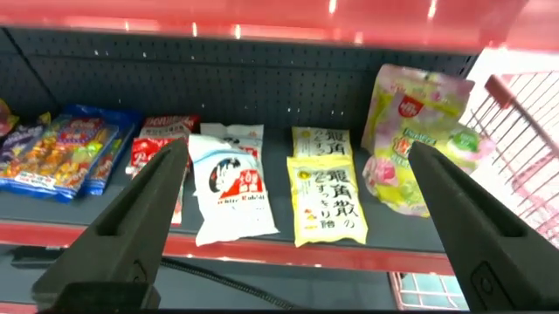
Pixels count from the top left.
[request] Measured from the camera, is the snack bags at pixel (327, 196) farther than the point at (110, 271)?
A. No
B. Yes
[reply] B
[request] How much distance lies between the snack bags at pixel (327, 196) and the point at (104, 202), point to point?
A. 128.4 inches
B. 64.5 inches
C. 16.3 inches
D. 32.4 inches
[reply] C
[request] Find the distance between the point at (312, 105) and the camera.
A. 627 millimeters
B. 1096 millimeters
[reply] A
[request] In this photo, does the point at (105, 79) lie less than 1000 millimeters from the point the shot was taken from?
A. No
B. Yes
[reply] B
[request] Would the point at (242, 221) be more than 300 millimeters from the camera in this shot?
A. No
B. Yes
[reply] B
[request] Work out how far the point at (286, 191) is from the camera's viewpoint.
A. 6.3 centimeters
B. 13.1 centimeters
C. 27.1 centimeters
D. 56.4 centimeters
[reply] D
